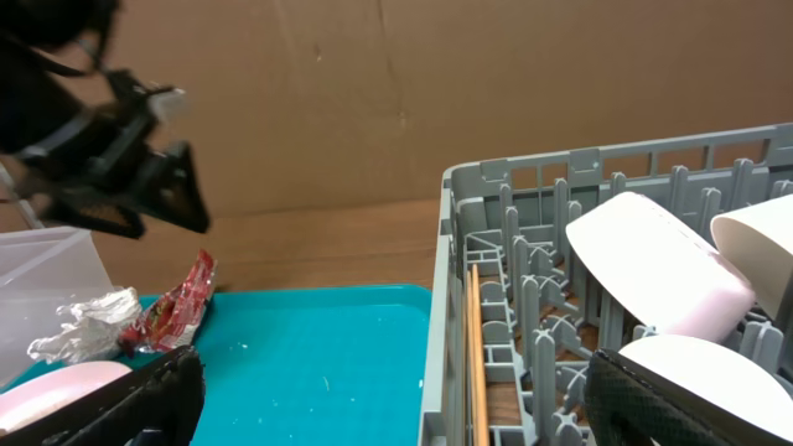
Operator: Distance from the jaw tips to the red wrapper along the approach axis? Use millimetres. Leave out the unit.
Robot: 251
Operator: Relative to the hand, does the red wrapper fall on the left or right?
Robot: left
